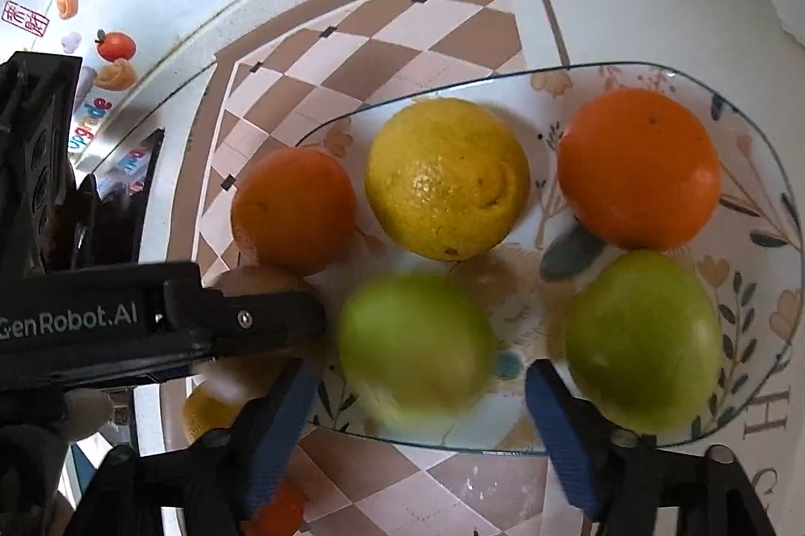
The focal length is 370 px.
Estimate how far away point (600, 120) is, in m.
0.104
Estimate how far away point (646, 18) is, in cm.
14.8
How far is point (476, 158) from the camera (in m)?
0.112
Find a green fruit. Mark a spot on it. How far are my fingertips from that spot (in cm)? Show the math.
Where the fingertips would meet: pixel (421, 369), depth ≈ 12.9 cm
Green fruit: pixel (415, 341), depth ≈ 11.2 cm
Forward = object depth - fingertip depth = 11.2 - 12.9 = -1.7 cm
Right of the fingertips ≈ -0.2 cm
Down from the fingertips ≈ -1.4 cm
Total distance = sqrt(forward^2 + right^2 + down^2) = sqrt((-1.7)^2 + (-0.2)^2 + (-1.4)^2) = 2.2 cm
